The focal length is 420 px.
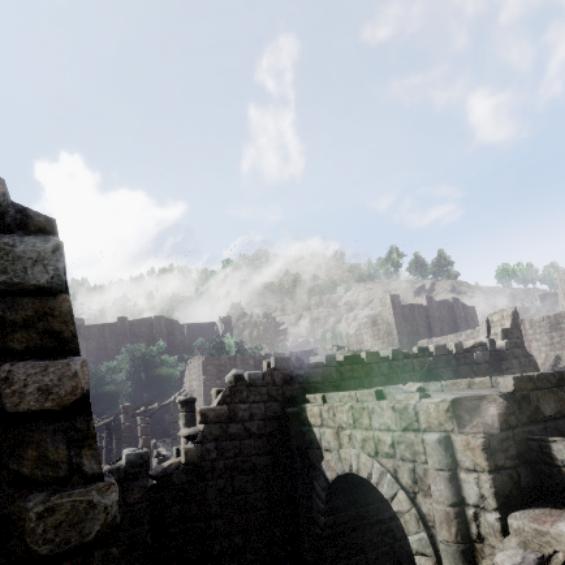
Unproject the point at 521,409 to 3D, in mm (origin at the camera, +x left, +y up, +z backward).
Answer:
(-3511, -1912, -6193)

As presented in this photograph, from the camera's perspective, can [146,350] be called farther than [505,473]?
Yes

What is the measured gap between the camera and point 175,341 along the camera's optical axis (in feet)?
169

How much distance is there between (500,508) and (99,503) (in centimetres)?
523

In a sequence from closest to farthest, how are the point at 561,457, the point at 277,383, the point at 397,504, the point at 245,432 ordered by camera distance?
the point at 561,457, the point at 397,504, the point at 245,432, the point at 277,383

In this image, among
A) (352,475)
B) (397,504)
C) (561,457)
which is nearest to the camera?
(561,457)

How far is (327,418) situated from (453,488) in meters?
3.40

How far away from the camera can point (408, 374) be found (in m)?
12.9

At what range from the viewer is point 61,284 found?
315cm

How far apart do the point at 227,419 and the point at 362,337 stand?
36368mm

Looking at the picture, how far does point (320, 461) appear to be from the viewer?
9185mm

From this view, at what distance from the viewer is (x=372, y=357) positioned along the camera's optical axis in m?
12.2

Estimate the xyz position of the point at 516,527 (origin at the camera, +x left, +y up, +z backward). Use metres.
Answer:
(-2.97, -3.15, -5.19)

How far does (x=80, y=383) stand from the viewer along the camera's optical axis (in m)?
2.96

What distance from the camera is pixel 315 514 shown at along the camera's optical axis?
9176 millimetres

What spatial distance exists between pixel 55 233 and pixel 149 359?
134ft

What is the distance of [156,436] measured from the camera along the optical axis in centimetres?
3569

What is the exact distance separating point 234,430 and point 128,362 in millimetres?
35630

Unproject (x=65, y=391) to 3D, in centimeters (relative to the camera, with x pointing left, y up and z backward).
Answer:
(159, -81, -291)

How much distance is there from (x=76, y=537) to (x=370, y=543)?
8.67 m

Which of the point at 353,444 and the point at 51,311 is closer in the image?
the point at 51,311

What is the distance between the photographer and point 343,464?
8298 millimetres

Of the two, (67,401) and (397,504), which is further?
(397,504)
